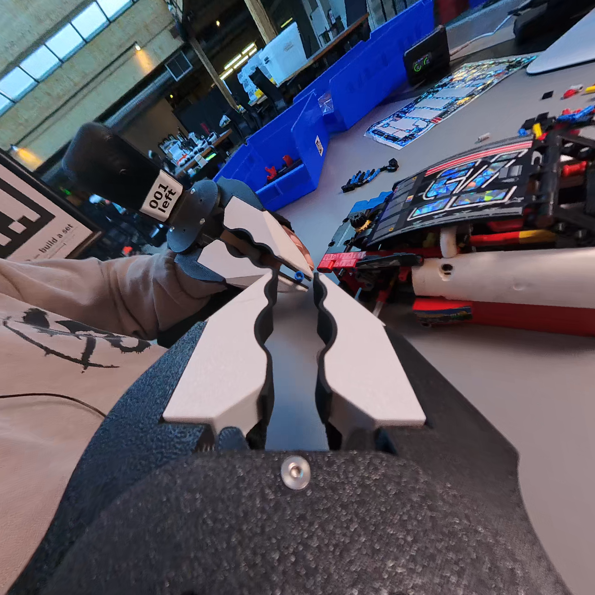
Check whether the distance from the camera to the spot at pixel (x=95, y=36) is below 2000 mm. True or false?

false

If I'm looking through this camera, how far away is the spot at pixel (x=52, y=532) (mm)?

45

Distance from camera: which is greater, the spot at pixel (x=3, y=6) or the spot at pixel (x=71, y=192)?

spot at pixel (x=71, y=192)

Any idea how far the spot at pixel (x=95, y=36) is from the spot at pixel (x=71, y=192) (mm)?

2956

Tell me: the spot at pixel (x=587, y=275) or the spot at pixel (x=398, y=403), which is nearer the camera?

spot at pixel (x=398, y=403)

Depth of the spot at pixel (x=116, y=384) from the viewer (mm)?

229

